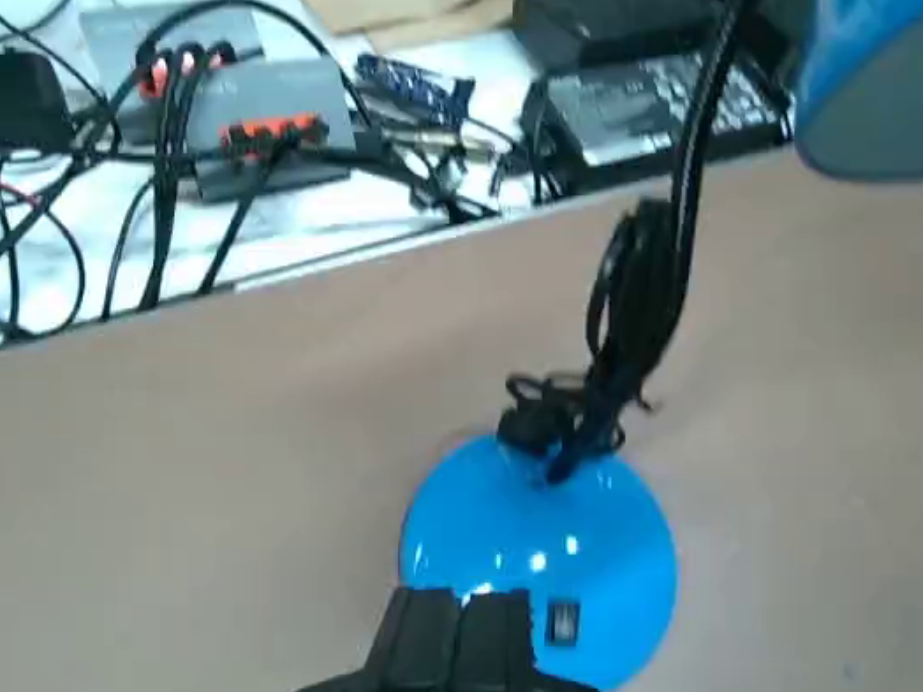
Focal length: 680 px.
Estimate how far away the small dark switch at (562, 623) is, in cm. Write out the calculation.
Physical size ~ 1.9 cm
Opposite edges: (561, 646), (564, 600)
Size in the image = sqrt((564 - 561)**2 + (646 - 600)**2) = 46 px
Distance = focal length * physical size / size in the image = 680 * 1.9 / 46 = 28.1 cm
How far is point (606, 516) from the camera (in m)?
0.354
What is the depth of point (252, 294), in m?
0.372
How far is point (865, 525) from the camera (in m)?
0.396
